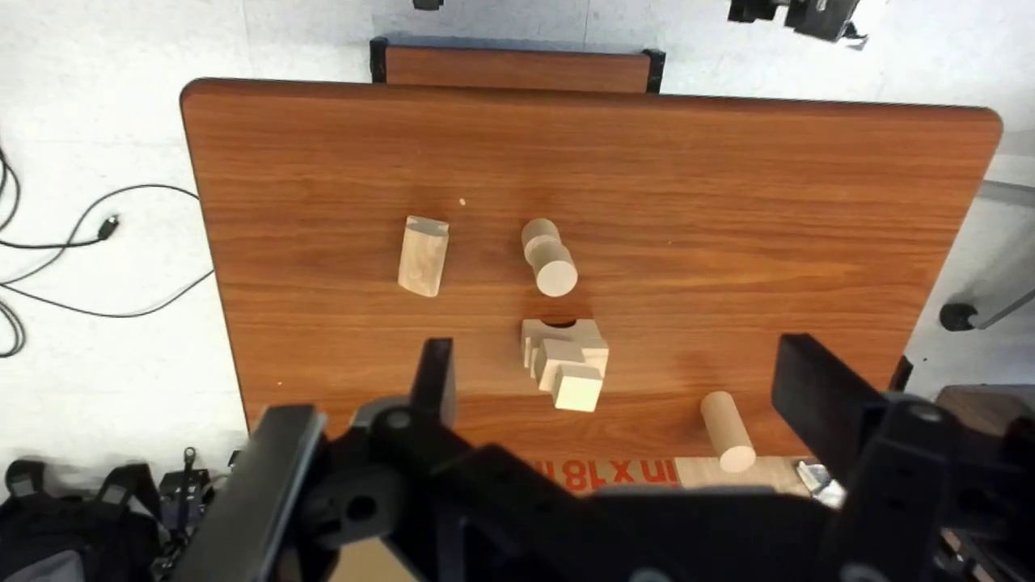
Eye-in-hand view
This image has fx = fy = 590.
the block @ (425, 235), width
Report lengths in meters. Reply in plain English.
Side to side, the width of the block @ (425, 235) is about 0.032 meters.
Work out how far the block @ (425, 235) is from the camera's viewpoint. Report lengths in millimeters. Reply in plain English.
In camera coordinates, the block @ (425, 235) has a depth of 425 millimeters.
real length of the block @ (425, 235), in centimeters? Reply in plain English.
At full length, the block @ (425, 235) measures close to 5.6 centimeters.
